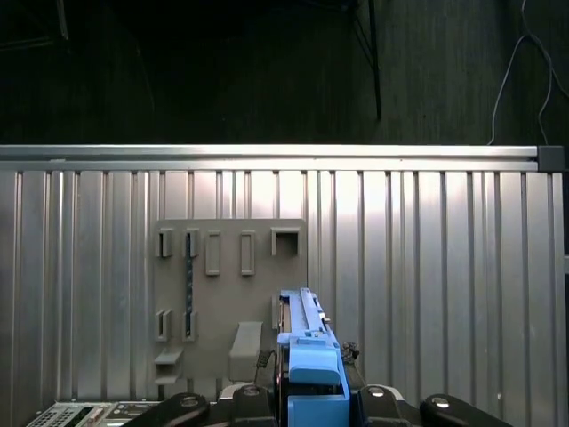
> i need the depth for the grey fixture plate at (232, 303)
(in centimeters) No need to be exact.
47 centimetres
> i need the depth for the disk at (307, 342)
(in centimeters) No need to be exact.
14 centimetres
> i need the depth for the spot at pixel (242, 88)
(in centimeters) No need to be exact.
126 centimetres
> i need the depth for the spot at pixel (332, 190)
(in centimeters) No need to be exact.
49 centimetres
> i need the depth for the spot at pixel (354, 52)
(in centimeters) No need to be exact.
127 centimetres
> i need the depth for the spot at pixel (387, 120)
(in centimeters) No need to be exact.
125 centimetres
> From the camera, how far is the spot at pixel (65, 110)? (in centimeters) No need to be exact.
126 centimetres
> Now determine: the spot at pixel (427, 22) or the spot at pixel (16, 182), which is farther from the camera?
The spot at pixel (427, 22)
